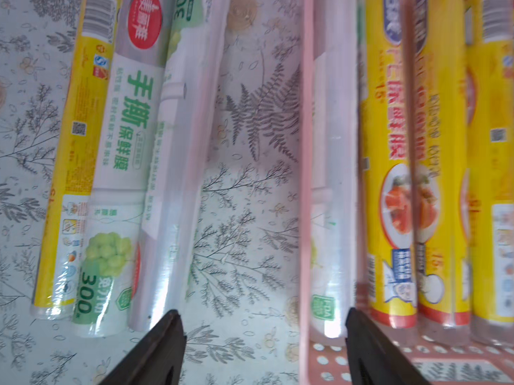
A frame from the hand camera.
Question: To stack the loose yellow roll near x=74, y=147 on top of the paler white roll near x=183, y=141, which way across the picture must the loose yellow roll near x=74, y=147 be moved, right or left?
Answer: right

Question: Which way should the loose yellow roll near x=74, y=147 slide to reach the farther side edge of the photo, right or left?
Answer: right

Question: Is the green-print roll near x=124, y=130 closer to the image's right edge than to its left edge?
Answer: no

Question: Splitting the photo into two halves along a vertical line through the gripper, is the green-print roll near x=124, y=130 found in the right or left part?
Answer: left

